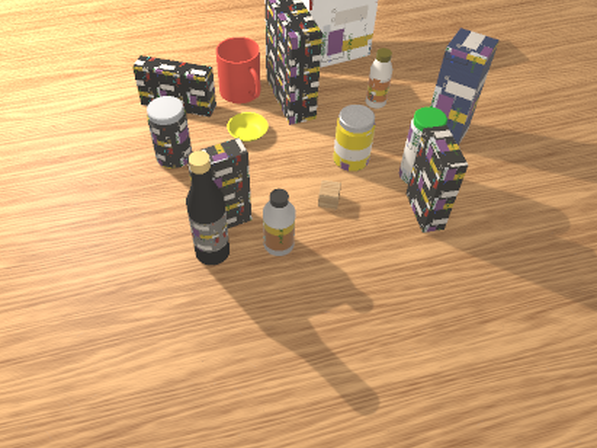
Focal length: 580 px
> Note to self: check how much farther the spot at [475, 137] is from the camera than the spot at [286, 232]. In centimetres, please. Use a full sentence.
The range offset of the spot at [475, 137] beyond the spot at [286, 232] is 24.1 cm.
> What's the z-distance of the box at pixel [462, 79] from the camera? In centimetres, please. Use a full sentence.
From the viewpoint of this photo, the box at pixel [462, 79] is 104.3 cm away.
> Depth-wise, how much farther is the spot at [238, 31] than the bottle at pixel [279, 224]? In centimetres, please. Use a full sentence.
In this image, the spot at [238, 31] is behind the bottle at pixel [279, 224] by roughly 47.1 cm.
> Could you tell me how far apart the box at pixel [462, 79] and the bottle at pixel [279, 224] really are? In centimetres, please. Use a full sentence.
The distance of the box at pixel [462, 79] from the bottle at pixel [279, 224] is about 43.0 cm.
> If I'm looking through this camera, how far away is the spot at [205, 99]? In centimetres, please. Use a full sentence.
The estimated depth of the spot at [205, 99] from the camera is 116.7 cm.
> Depth of the spot at [231, 66] from the viewer? In centimetres, please. Use a full sentence.
In this image, the depth of the spot at [231, 66] is roughly 115.5 cm.
> Tell me the distance between the spot at [231, 66] and the spot at [314, 105]. In centimetres, please. Reply in plain English.
Straight-line distance, the spot at [231, 66] to the spot at [314, 105]: 18.6 cm.
